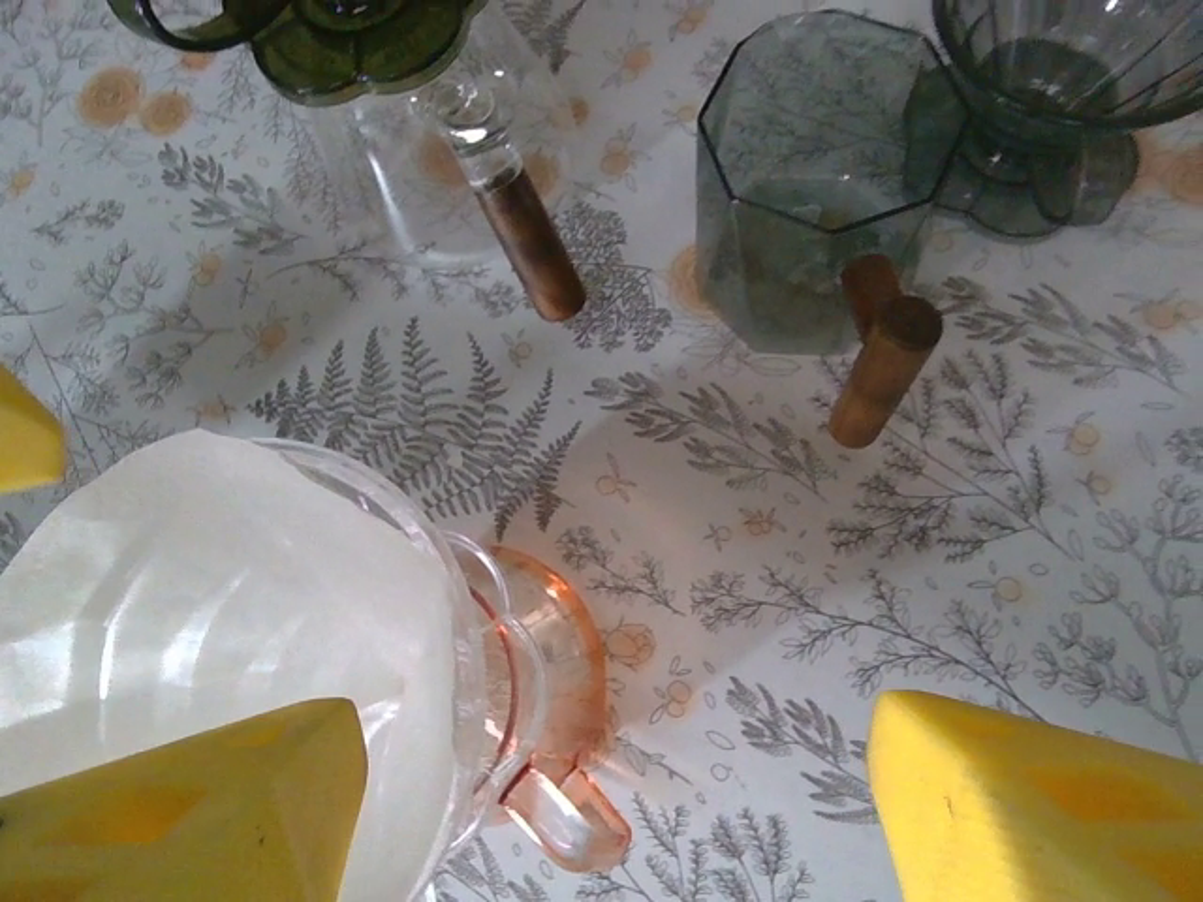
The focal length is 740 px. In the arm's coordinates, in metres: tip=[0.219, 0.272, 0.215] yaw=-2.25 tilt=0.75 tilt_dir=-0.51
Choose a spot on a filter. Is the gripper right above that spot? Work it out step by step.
Filter: pixel (188, 602)
Spot straight below the gripper: (693, 694)
Offset right in the picture ≈ -0.103 m
Offset up in the picture ≈ 0.025 m
Picture right, in the arm's axes = (cos(yaw), sin(yaw)) = (cos(-2.25), sin(-2.25)) = (-0.628, -0.778)
Picture up, in the arm's axes = (-sin(yaw), cos(yaw)) = (0.778, -0.628)
Move = offset right × picture right + offset up × picture up = -0.103 × (-0.628, -0.778) + 0.025 × (0.778, -0.628) = (0.084, 0.064) m
New position = tip + move = (0.219, 0.272) + (0.084, 0.064) = (0.303, 0.336) m
Length of the move = √(0.084² + 0.064²) = 0.106 m
Lined up (within 0.02 m)? 0.106 ≥ 0.02, so no
